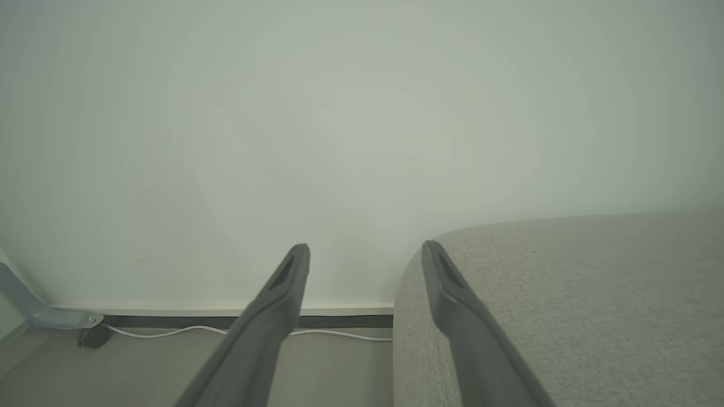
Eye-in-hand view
the spot at (x=216, y=108) distance from viewpoint - 444 millimeters
the spot at (x=524, y=168) depth - 454 millimeters
the spot at (x=608, y=168) depth from viewpoint - 442 millimeters
estimated depth of the spot at (x=97, y=225) - 586 millimeters
camera-to-spot at (x=396, y=165) distance - 470 millimeters
the spot at (x=387, y=209) z-depth - 515 millimeters
camera-to-spot at (x=418, y=81) distance - 402 millimeters
